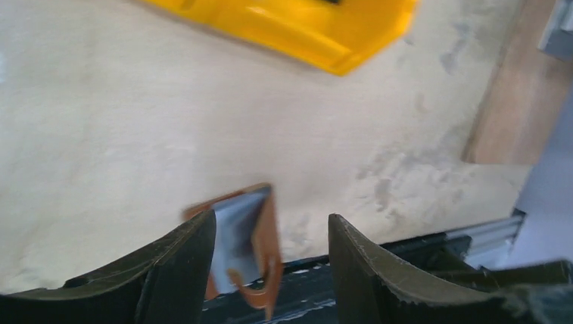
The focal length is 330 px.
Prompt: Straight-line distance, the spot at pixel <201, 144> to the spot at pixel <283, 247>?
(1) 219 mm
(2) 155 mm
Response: (2) 155 mm

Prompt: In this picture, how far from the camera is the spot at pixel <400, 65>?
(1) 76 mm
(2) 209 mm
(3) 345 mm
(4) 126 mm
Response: (3) 345 mm

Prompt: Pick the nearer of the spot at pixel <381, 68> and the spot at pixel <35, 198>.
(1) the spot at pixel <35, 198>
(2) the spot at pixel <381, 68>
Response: (1) the spot at pixel <35, 198>

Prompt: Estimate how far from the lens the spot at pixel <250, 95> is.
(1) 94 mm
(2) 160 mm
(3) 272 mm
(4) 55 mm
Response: (3) 272 mm

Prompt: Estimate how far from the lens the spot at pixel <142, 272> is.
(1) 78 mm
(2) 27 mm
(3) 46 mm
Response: (1) 78 mm

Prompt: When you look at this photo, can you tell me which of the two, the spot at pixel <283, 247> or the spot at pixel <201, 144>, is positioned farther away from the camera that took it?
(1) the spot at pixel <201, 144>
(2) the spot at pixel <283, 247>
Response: (2) the spot at pixel <283, 247>

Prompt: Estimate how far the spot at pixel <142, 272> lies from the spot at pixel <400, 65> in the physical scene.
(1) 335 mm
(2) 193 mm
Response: (1) 335 mm

